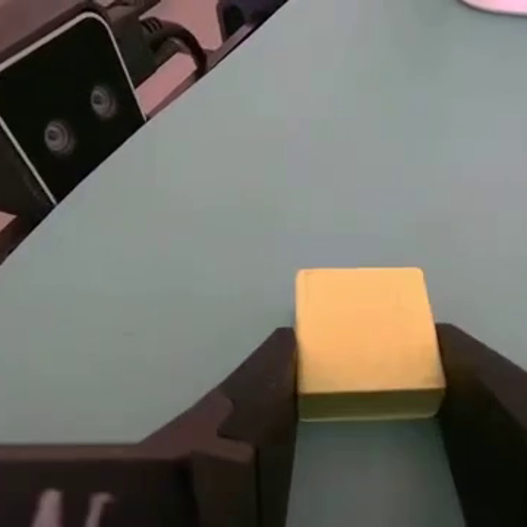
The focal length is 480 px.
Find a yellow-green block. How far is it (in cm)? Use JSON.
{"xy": [371, 372], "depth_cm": 9.4}
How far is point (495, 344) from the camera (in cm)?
11.5
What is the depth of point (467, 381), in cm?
8.1
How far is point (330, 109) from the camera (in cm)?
17.6
